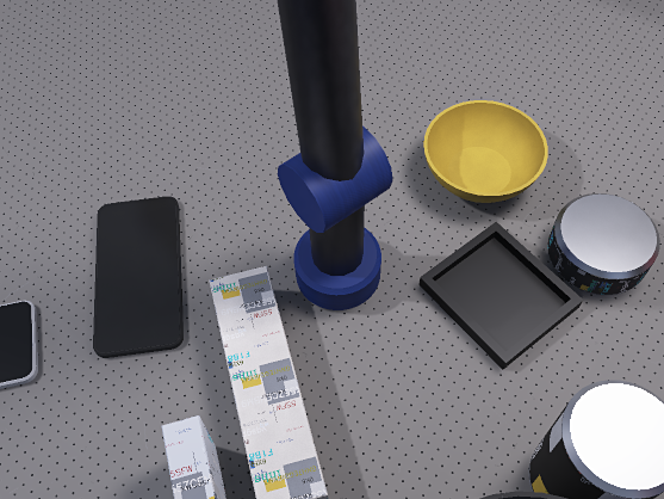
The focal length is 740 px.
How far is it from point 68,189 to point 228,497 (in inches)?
13.16

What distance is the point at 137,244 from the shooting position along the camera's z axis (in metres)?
0.656

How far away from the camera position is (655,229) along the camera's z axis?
0.619 meters

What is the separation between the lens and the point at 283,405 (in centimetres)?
54.0

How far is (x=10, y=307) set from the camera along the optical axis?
62.6 centimetres

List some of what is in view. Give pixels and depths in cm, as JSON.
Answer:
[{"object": "bowl", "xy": [485, 151], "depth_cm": 70.7}, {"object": "box", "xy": [267, 398], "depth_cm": 54.3}, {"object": "can", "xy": [603, 244], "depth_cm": 61.3}, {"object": "phone", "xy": [137, 278], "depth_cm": 63.7}]

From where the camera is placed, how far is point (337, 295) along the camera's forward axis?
59.9 cm

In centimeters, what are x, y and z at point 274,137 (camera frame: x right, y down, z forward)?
(-5.6, -10.9, 72.7)

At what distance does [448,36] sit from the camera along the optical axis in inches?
31.28

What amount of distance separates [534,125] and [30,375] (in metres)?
0.484

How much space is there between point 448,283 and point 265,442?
0.696 ft

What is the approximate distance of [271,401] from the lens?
542 mm

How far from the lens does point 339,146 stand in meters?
0.471

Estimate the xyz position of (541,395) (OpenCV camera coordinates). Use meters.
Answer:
(0.164, 0.114, 0.583)
